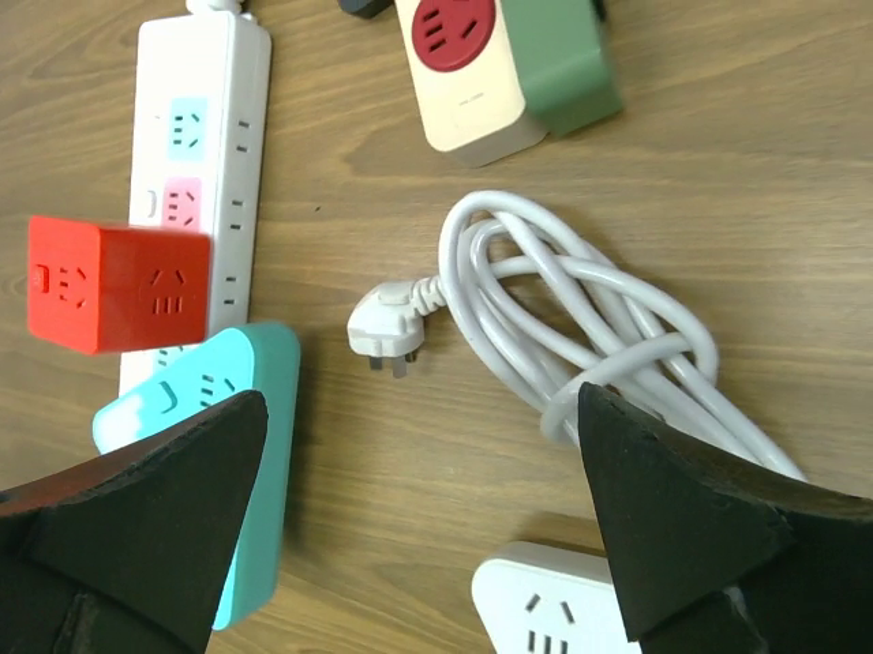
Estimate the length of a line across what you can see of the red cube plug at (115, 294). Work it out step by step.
True span ≈ 5.7 cm
Opposite edges: (111, 350), (122, 226)
Apparent span = √((122 − 111)² + (350 − 226)²) = 124 px
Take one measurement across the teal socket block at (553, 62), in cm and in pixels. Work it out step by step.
True span ≈ 3.0 cm
Opposite edges: (517, 72), (606, 48)
Apparent span = √((606 − 517)² + (72 − 48)²) = 92 px
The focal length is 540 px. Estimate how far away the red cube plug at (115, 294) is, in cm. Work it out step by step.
Depth = focal length × true span / apparent span = 540 × 5.7 / 124 = 24.8 cm
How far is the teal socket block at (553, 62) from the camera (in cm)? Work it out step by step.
Depth = focal length × true span / apparent span = 540 × 3.0 / 92 = 17.6 cm
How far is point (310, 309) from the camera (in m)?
0.295
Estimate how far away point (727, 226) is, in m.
0.196
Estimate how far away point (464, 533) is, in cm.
25.7
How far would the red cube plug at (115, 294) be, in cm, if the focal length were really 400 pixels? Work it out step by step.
Depth = focal length × true span / apparent span = 400 × 5.7 / 124 = 18.4 cm
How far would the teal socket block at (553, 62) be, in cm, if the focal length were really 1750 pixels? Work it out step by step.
Depth = focal length × true span / apparent span = 1750 × 3.0 / 92 = 57.1 cm
